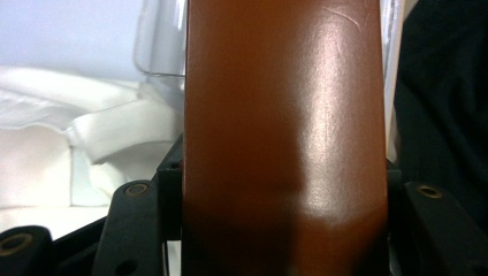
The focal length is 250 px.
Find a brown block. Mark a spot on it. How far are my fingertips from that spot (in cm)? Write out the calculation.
Where the fingertips would meet: pixel (265, 154), depth ~ 11.4 cm
Brown block: pixel (282, 132), depth ~ 6.8 cm
Ahead = object depth - fingertip depth = 6.8 - 11.4 = -4.6 cm
Right of the fingertips ~ 0.1 cm
Down from the fingertips ~ -0.9 cm
Total distance = sqrt(ahead**2 + right**2 + down**2) = sqrt((-4.6)**2 + 0.1**2 + (-0.9)**2) = 4.7 cm
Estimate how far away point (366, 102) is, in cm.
6.8
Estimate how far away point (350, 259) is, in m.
0.067
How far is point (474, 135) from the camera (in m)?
0.267
